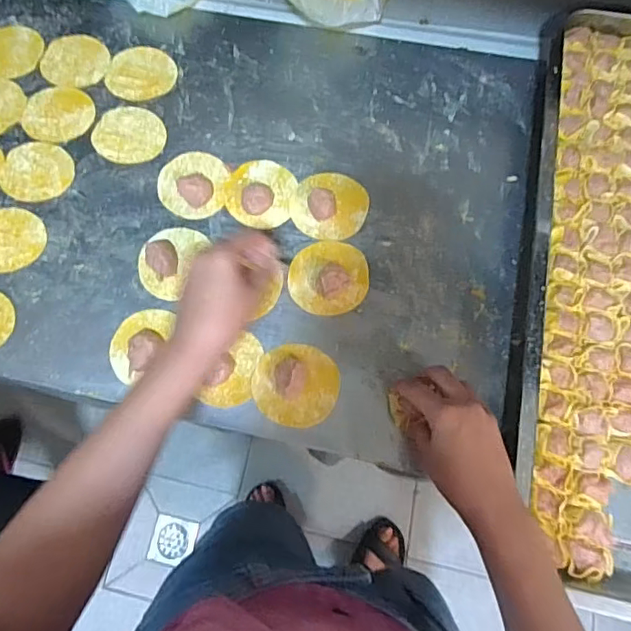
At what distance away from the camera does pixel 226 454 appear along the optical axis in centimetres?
127.1

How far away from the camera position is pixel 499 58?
609 mm

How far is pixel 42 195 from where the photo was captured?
0.57 meters

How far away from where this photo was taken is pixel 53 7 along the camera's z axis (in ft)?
2.03

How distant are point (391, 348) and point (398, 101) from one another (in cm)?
28.5

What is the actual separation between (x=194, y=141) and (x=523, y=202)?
36.7cm

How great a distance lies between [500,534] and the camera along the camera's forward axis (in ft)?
1.32

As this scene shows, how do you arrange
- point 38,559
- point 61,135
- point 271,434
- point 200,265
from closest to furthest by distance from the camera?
1. point 38,559
2. point 200,265
3. point 61,135
4. point 271,434

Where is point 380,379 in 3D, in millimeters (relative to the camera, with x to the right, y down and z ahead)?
(60, 57, 528)

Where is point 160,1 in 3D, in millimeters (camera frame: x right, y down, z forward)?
(-189, -382, 594)

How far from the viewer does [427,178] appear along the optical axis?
0.58 metres

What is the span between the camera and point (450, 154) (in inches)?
22.98

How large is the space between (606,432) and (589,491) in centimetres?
5.2

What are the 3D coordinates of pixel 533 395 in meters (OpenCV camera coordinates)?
(0.185, 0.064, 0.480)

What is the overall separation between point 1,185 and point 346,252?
39.5 cm

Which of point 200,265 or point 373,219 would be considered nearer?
point 200,265

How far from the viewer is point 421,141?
58.6 cm

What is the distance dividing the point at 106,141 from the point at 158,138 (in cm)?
5.9

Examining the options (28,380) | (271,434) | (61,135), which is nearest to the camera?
(28,380)

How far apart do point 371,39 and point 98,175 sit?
0.36 metres

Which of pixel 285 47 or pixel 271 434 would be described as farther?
pixel 271 434

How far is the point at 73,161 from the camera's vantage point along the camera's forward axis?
1.884ft

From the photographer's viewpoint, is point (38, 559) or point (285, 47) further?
point (285, 47)
